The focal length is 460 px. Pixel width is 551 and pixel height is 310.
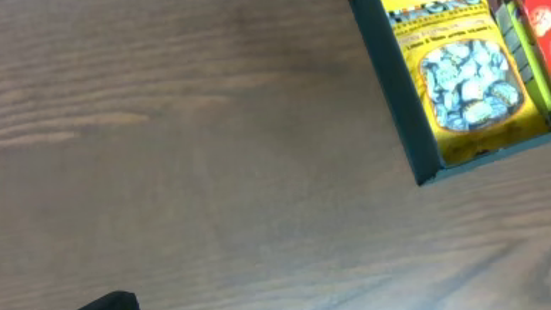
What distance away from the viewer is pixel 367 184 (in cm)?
38.6

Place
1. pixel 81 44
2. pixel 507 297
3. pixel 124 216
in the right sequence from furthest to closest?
pixel 81 44 → pixel 124 216 → pixel 507 297

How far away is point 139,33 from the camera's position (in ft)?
1.438

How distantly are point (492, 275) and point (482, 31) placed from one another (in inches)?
8.03

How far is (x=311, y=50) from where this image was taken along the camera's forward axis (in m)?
0.414

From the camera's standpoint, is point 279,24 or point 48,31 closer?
point 279,24

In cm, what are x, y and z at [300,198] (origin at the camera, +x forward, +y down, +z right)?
(39.2, 3.7, 2.2)

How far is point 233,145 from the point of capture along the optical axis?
408mm

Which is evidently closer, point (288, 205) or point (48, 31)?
point (288, 205)

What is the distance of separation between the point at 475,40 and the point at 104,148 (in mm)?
328

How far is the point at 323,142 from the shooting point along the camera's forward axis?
39.8 cm

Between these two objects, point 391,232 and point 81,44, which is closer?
point 391,232

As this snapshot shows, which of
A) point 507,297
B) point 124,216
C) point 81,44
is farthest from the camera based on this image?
point 81,44

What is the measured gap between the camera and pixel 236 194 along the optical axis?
0.400 m

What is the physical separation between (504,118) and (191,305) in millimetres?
297

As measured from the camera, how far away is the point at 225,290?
1.267 feet

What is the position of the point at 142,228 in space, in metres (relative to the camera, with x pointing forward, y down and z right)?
(0.405, 0.061, -0.108)

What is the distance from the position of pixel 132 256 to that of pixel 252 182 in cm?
11.4

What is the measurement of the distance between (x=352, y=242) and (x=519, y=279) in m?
0.141

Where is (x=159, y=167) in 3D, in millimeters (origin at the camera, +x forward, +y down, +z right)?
(413, 10, -96)

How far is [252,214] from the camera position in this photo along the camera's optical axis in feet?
1.296

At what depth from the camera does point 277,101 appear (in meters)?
0.409
